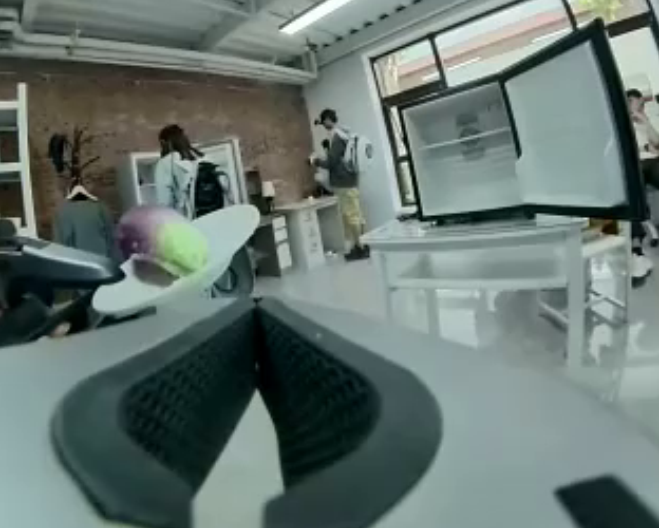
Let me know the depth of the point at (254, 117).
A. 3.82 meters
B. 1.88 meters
A
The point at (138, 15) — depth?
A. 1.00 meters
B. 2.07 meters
B
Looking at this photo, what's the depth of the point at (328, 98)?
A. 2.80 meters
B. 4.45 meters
B
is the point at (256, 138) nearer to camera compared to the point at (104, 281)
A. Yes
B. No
B
